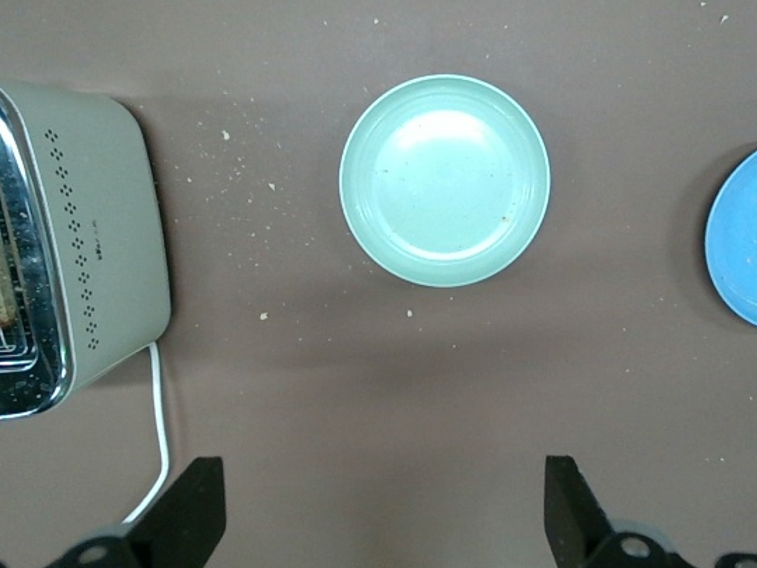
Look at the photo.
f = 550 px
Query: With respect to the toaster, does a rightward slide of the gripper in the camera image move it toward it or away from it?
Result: away from it
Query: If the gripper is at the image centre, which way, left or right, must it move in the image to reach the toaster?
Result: left
